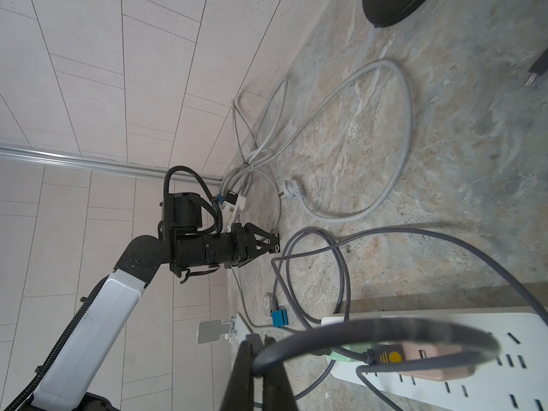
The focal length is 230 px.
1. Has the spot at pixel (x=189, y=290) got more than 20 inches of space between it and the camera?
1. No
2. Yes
2
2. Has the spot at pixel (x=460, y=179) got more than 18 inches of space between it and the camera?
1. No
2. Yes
1
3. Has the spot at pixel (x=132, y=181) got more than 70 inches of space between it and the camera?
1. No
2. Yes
1
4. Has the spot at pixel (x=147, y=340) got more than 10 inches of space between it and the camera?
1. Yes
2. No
1
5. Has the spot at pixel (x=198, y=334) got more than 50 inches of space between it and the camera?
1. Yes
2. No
2
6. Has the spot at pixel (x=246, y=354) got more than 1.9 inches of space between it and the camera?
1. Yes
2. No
1
